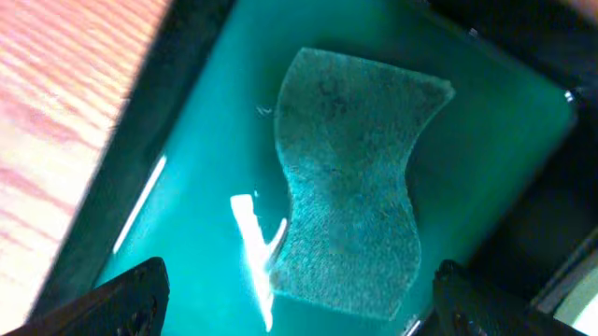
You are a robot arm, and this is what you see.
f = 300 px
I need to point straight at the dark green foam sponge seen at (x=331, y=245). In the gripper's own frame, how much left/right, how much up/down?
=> 1.5 centimetres to the right, then 2.8 centimetres down
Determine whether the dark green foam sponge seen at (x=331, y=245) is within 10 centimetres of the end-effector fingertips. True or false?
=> true
